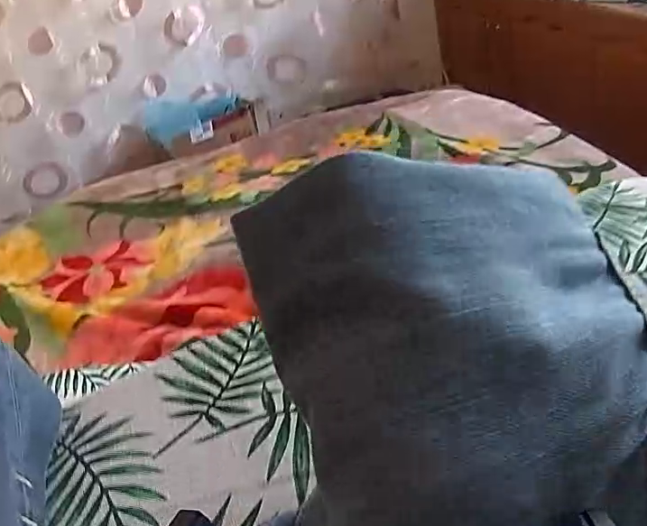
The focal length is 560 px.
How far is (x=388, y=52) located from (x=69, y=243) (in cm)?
139.3

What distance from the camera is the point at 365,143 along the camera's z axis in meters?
1.182

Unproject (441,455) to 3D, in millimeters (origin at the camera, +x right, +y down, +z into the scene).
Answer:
(22, 36, 98)

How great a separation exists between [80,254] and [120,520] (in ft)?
2.876

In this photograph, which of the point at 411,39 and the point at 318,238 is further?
the point at 411,39

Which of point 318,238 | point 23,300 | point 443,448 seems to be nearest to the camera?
point 443,448

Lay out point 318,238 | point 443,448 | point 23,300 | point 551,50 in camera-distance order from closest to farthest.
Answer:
point 443,448, point 318,238, point 23,300, point 551,50

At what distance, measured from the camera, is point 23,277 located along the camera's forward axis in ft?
3.100

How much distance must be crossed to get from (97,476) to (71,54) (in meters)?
1.717

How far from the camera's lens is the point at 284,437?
24.3cm

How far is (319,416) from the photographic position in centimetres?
11.3

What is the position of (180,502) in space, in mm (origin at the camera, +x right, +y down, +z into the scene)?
(-65, 101, 222)

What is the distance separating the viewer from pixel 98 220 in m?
1.077

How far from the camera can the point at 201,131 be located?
1.687 m

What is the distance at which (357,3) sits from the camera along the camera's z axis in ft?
6.049

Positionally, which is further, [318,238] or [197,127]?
[197,127]

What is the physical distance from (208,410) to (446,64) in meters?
2.060

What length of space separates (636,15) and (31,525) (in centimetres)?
159.9

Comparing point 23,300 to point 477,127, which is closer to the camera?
point 23,300

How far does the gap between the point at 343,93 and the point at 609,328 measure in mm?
1969

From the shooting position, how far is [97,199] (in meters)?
1.142

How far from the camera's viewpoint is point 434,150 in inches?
43.37

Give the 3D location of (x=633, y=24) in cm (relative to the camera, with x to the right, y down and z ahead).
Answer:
(79.1, -69.1, 124.0)
